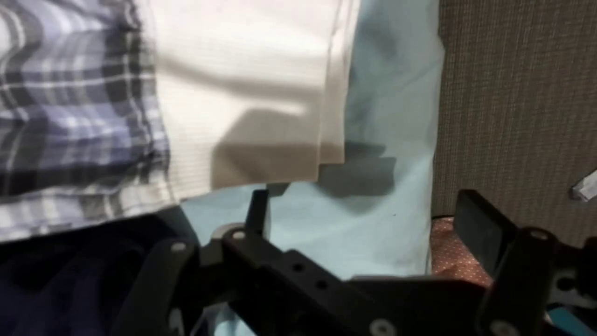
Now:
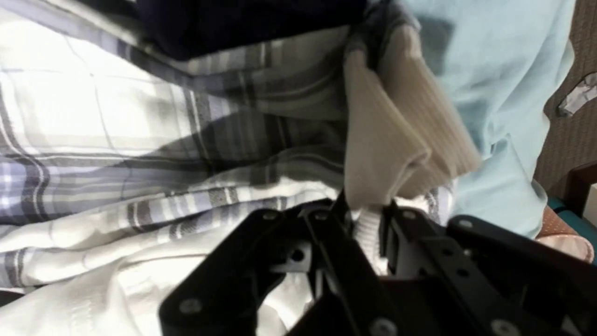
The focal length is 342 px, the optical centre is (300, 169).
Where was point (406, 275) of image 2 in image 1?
on the gripper
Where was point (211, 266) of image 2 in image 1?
on the gripper
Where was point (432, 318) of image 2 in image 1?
on the gripper
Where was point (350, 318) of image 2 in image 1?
on the gripper
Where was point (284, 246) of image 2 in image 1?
on the gripper
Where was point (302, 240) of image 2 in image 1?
on the gripper
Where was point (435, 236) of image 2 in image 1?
on the gripper
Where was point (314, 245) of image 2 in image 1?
on the gripper
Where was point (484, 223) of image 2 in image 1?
on the gripper
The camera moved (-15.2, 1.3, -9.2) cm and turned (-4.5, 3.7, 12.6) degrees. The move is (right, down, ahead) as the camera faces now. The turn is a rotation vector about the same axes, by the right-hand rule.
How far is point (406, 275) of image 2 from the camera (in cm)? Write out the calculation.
Match in image 1: it moves with the camera, so can't triangulate
Estimated depth ≈ 11.7 cm
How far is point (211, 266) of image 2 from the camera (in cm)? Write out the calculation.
Match in image 1: it moves with the camera, so can't triangulate
Estimated depth ≈ 9.9 cm
